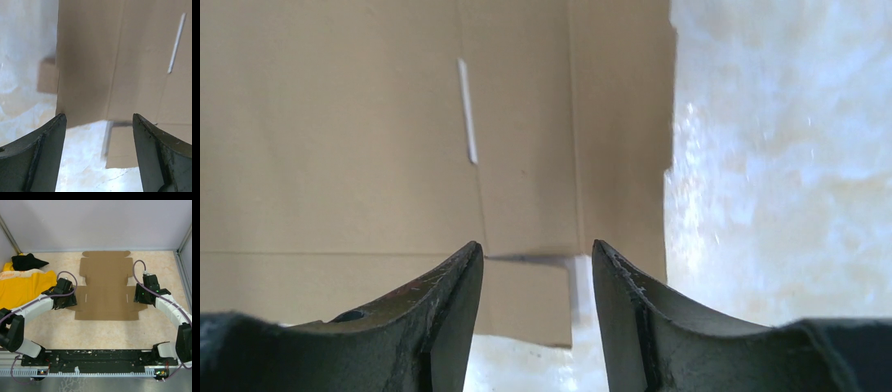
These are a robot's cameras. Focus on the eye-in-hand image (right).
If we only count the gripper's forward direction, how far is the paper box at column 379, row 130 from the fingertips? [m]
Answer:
Approx. 0.095 m.
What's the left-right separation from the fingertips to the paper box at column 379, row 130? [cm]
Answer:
10.1 cm to the left.
